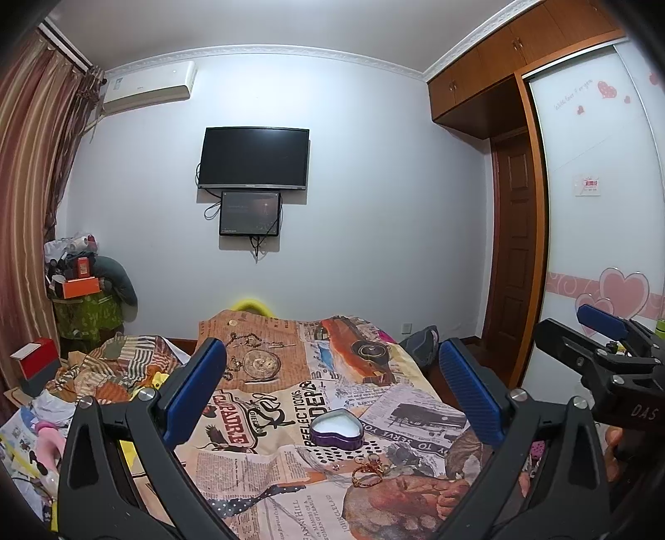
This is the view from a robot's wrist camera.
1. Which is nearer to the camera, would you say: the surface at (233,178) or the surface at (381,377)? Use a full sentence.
Comparing the surface at (233,178) and the surface at (381,377), the smaller distance from the camera belongs to the surface at (381,377).
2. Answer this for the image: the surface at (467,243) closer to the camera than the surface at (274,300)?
no
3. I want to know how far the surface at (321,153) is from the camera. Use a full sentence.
From the lens, the surface at (321,153) is about 1.67 m away.
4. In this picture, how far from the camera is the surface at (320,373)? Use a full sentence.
From where the picture was taken, the surface at (320,373) is about 0.76 m away.
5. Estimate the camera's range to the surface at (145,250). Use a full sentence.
In this image, the depth of the surface at (145,250) is roughly 1.45 m.
